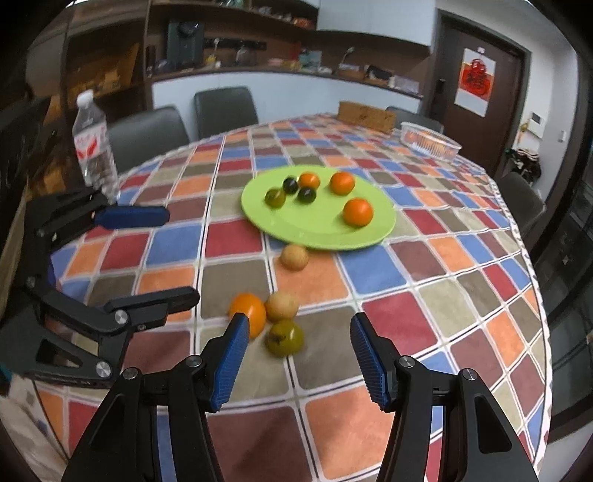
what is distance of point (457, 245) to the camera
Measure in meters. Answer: 0.305 m
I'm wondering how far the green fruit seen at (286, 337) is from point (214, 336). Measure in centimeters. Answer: 6.6 cm
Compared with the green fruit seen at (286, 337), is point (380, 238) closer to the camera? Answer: no
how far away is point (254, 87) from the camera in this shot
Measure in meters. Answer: 1.117 m
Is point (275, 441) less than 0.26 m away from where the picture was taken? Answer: yes
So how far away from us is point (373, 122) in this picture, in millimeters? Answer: 828 mm
